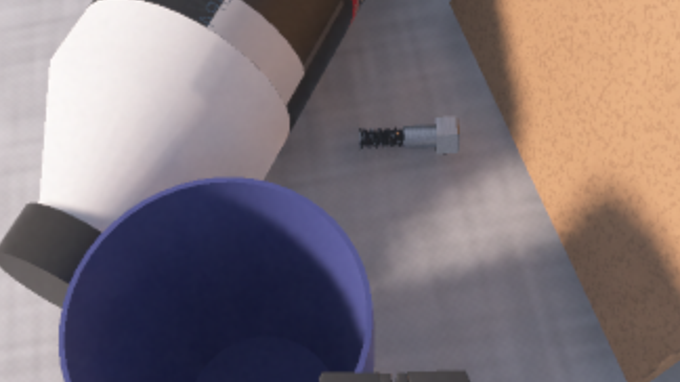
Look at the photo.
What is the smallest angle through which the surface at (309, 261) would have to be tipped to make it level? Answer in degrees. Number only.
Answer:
84
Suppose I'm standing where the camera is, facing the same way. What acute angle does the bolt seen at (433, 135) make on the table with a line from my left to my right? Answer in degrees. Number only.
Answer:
0
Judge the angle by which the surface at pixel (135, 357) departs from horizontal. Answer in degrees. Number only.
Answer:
80
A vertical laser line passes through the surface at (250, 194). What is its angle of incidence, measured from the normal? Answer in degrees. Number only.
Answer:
89
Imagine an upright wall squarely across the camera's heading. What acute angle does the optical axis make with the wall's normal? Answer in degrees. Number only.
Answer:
61
